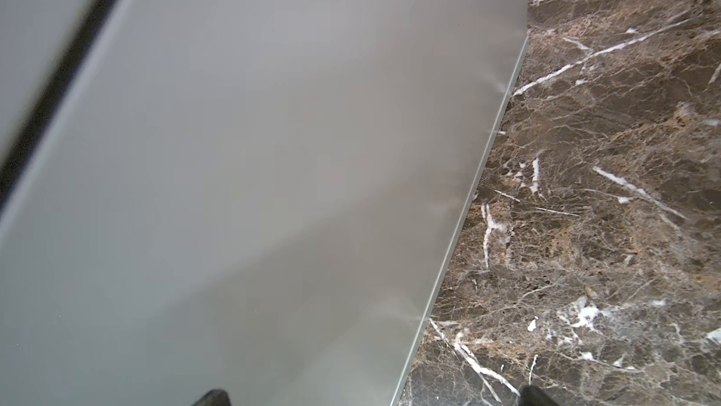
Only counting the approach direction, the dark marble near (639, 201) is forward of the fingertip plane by 207 millimetres.
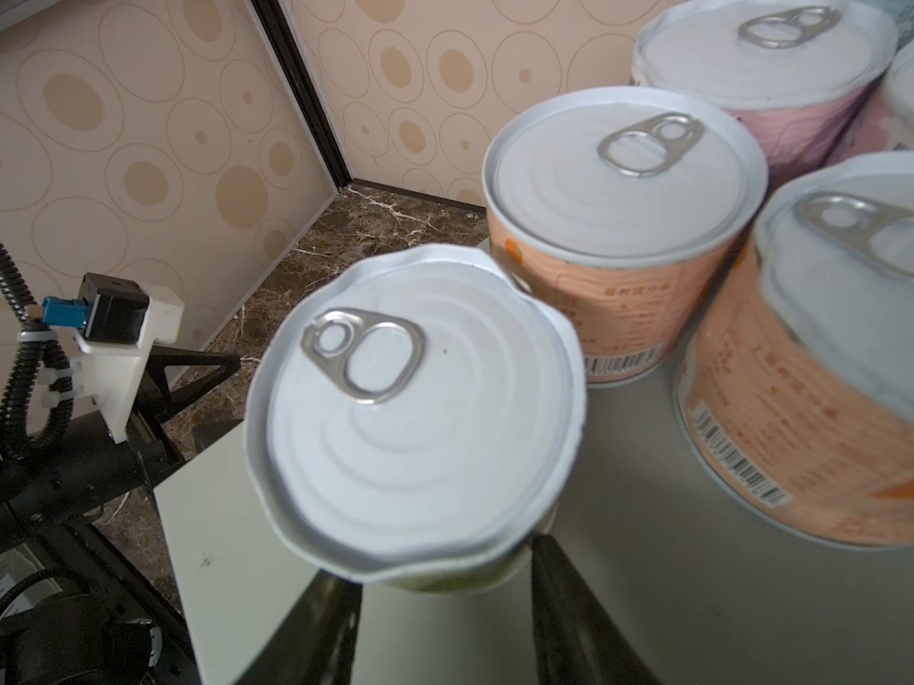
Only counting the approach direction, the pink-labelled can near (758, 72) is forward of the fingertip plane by 84 millimetres.
